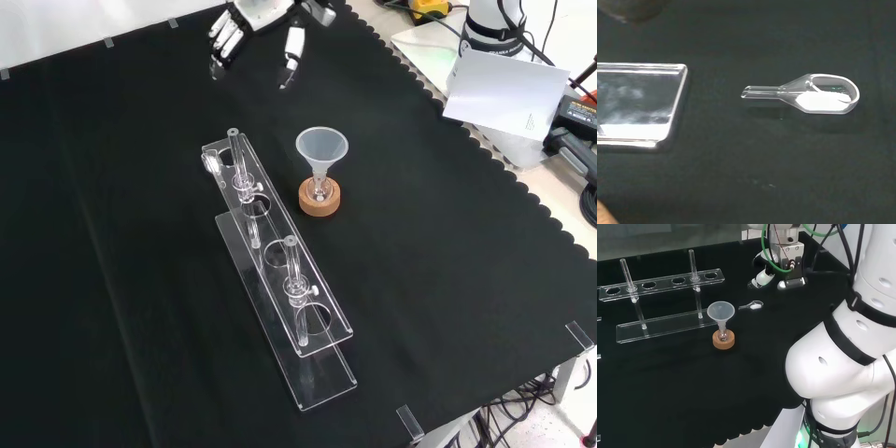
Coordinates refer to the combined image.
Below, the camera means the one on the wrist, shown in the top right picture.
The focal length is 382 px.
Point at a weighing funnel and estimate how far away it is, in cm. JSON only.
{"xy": [819, 96], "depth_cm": 34.2}
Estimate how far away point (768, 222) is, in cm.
28.9
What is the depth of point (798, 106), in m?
0.349
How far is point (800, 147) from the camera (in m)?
0.330
